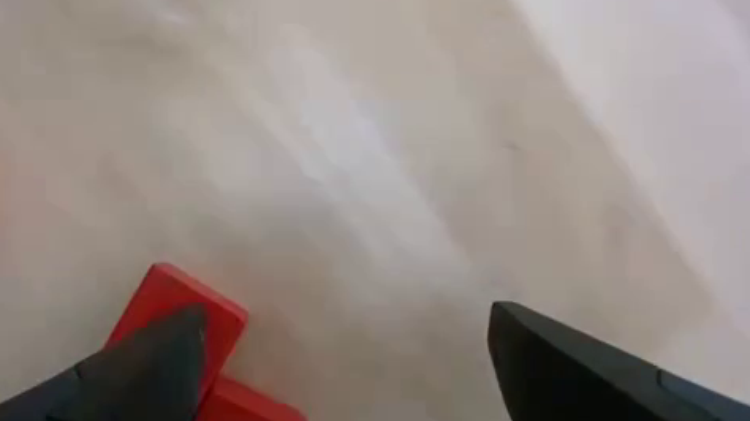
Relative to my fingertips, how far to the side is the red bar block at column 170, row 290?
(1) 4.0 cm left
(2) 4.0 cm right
(1)

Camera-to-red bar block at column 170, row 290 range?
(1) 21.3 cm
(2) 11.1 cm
(2)

